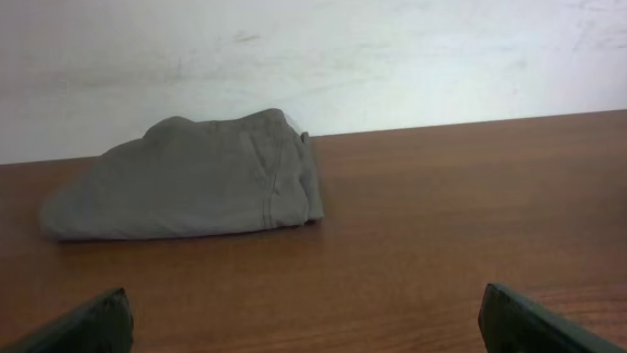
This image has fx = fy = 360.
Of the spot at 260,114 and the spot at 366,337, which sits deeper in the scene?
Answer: the spot at 260,114
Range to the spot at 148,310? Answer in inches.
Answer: approx. 12.5 in
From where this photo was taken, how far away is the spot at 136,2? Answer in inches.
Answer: approx. 20.4 in
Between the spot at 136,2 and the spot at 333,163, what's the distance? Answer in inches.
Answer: approx. 14.6 in
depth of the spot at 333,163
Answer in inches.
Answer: approx. 21.4 in
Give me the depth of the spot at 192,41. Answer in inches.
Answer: approx. 21.6 in
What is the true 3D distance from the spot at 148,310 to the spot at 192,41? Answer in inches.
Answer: approx. 15.7 in
